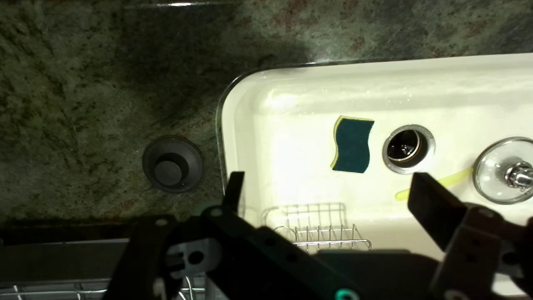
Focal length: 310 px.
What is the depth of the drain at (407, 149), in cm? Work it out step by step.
Physical size ≈ 10.6 cm
Edge pixels: (383, 149), (434, 149)
Size in the image = 434 - 383 = 51 px
Distance = focal length × physical size / size in the image = 310 × 10.6 / 51 = 64.4 cm
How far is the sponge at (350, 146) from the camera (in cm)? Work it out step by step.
Physical size ≈ 12.1 cm
Edge pixels: (348, 172), (354, 117)
Size in the image = √((354 - 348)² + (172 - 117)²) = 55 px
Distance = focal length × physical size / size in the image = 310 × 12.1 / 55 = 68.2 cm
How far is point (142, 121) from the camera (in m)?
0.409
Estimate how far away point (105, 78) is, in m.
0.390
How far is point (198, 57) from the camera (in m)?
0.380
